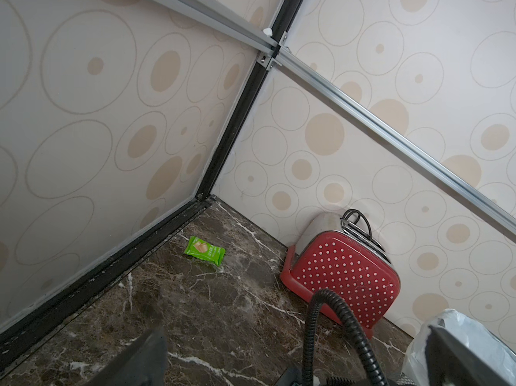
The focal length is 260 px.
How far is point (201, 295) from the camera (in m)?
0.51
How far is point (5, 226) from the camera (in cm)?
27.6
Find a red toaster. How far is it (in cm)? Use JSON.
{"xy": [335, 258], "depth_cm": 61.3}
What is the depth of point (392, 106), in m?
0.64
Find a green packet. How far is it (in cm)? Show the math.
Pixel: (201, 248)
Edge pixels: (187, 244), (222, 257)
Span in the image = √((222 − 187)² + (257 − 244)²) = 37 px
Physical span ≈ 8.1 cm
Distance = focal length × physical span ÷ span in the image = 260 × 8.1 ÷ 37 = 56.9 cm
